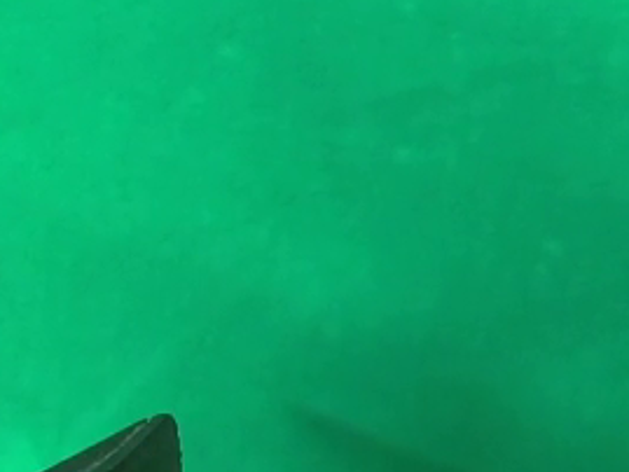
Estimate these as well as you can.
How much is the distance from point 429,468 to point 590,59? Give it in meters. About 0.077 meters
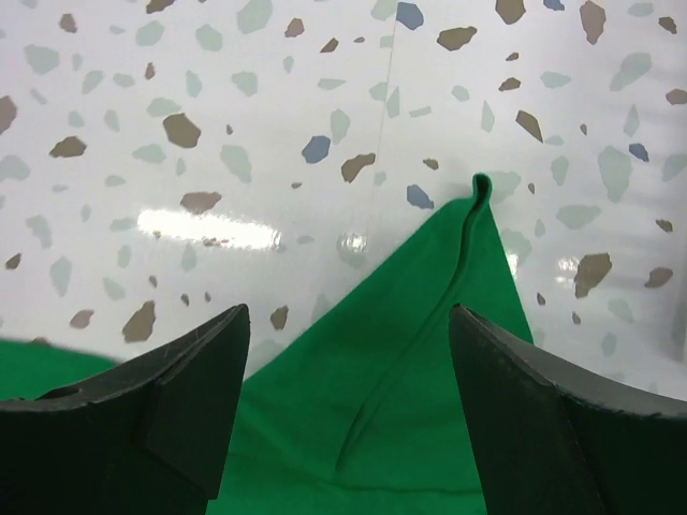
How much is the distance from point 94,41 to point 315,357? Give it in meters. About 0.200 meters
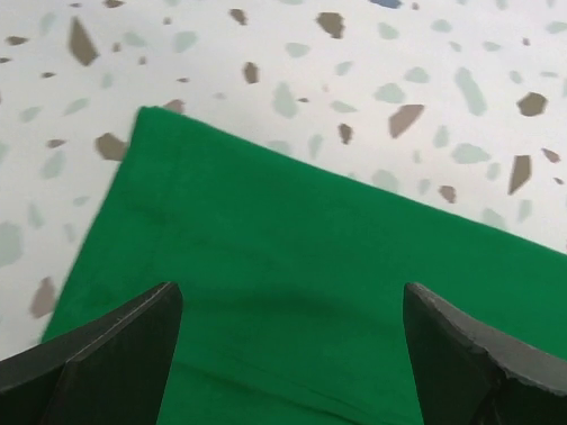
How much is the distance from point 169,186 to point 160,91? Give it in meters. About 0.058 meters
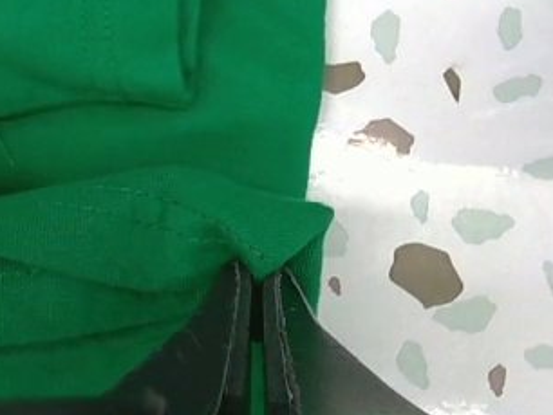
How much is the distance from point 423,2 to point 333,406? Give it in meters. About 0.143 meters
